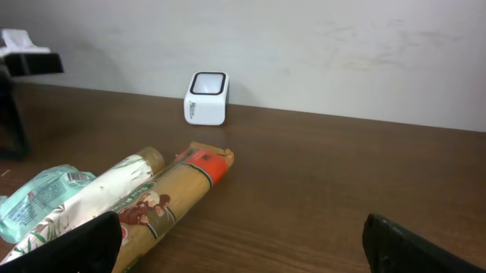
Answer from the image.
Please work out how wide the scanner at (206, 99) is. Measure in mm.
I'd say 97 mm.
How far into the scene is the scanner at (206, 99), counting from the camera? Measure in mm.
The camera is 555 mm from the scanner at (206, 99).
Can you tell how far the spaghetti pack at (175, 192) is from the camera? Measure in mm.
The spaghetti pack at (175, 192) sits about 316 mm away.
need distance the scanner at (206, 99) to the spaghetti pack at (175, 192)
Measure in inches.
Close to 11.2 in.
